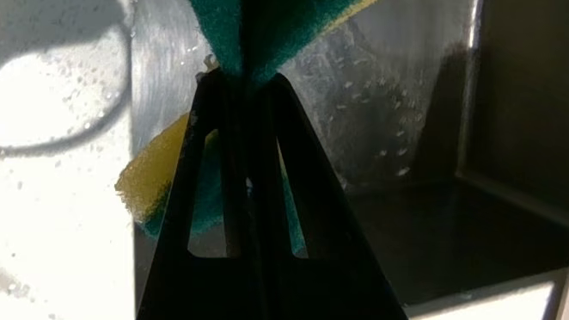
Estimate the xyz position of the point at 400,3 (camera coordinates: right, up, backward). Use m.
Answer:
(0.123, 0.170, -0.616)

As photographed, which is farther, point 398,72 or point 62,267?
point 398,72

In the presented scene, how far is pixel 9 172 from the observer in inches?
10.56

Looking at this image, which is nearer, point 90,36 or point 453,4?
point 90,36

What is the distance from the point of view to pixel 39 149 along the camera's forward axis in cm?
27.2

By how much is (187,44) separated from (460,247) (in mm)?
316

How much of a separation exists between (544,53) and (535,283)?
0.810 feet

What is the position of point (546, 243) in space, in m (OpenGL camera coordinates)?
(0.238, -0.075, -0.571)

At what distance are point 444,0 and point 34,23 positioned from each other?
0.50m

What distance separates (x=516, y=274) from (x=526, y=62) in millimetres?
245

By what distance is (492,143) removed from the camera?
68.6 cm

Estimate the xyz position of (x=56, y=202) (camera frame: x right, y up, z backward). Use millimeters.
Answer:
(-121, -23, -285)

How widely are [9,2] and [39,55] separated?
2.9cm

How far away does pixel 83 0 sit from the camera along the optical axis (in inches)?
10.39

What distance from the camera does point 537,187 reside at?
650 mm

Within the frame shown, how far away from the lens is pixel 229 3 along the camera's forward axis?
113mm

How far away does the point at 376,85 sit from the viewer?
0.63 metres

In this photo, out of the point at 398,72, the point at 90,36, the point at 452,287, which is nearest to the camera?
the point at 90,36

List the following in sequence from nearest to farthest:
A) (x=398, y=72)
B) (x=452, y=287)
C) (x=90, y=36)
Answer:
(x=90, y=36) < (x=452, y=287) < (x=398, y=72)

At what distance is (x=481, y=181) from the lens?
70.0cm

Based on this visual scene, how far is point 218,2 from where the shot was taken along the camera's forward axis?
0.11 metres

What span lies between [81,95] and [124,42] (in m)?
0.04

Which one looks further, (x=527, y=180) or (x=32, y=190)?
(x=527, y=180)
